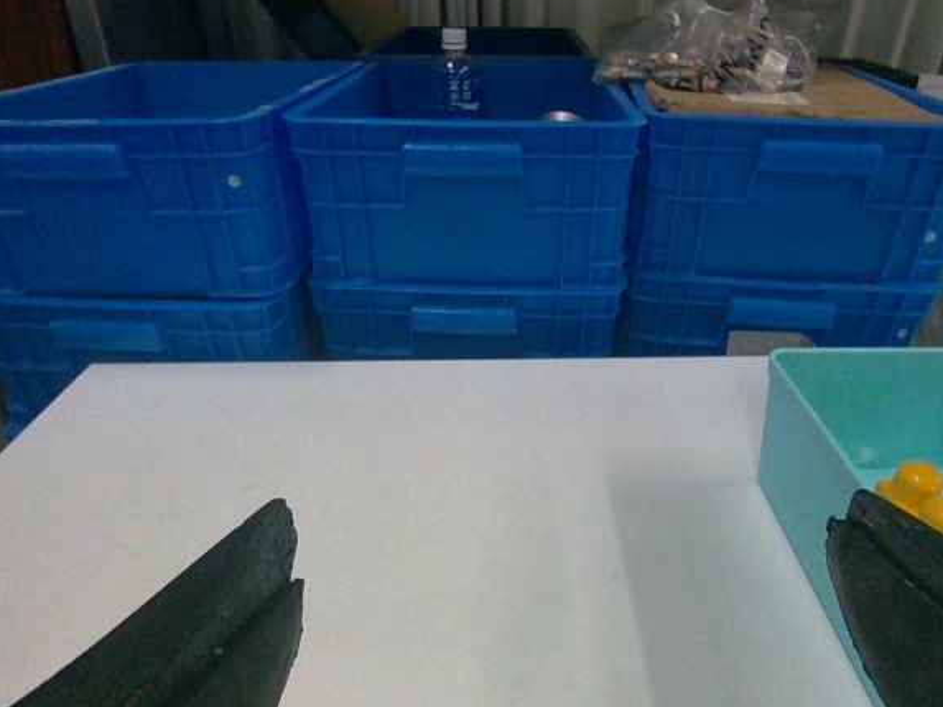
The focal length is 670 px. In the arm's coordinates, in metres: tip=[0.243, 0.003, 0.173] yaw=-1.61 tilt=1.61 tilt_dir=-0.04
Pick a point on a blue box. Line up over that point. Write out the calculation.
Blue box: at (794, 459)
Where the gripper would land: below the image
Error right in the image ≈ 0.167 m
Error up in the image ≈ 0.254 m
Image right, in the arm's axes = (cos(yaw), sin(yaw)) = (cos(-1.61), sin(-1.61)) = (-0.039, -0.999)
Image up, in the arm's axes = (-sin(yaw), cos(yaw)) = (0.999, -0.039)
Move = error right · image right + error up · image up = 0.167 · (-0.039, -0.999) + 0.254 · (0.999, -0.039) = (0.247, -0.177) m
Goal = tip + move = (0.243, 0.003) + (0.247, -0.177) = (0.490, -0.174) m
Distance to move = √(0.247² + (-0.177)²) = 0.304 m
Already lined up (within 0.02 m)? 0.304 ≥ 0.02, so no
